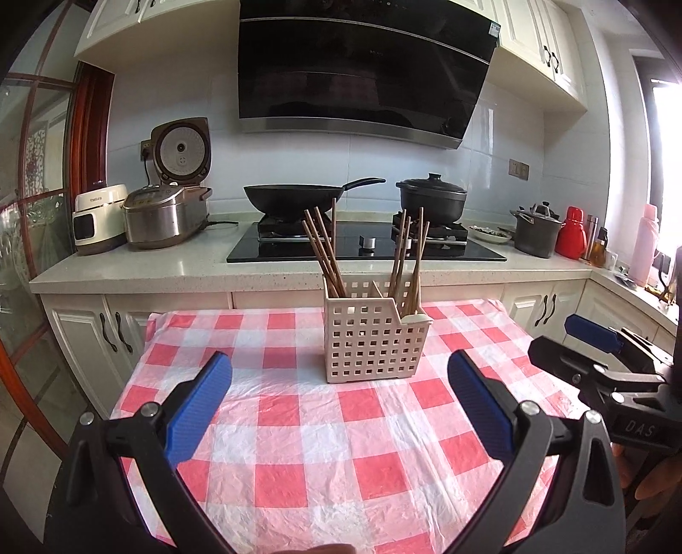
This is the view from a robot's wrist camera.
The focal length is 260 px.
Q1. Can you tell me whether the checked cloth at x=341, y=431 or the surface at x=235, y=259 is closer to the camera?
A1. The checked cloth at x=341, y=431

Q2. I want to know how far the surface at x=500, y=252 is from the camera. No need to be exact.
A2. About 81 cm

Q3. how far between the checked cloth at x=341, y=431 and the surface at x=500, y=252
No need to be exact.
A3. About 82 cm

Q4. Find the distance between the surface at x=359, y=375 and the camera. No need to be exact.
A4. About 37 cm

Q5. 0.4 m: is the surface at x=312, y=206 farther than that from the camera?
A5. Yes

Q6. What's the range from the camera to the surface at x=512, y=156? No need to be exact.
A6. About 110 cm

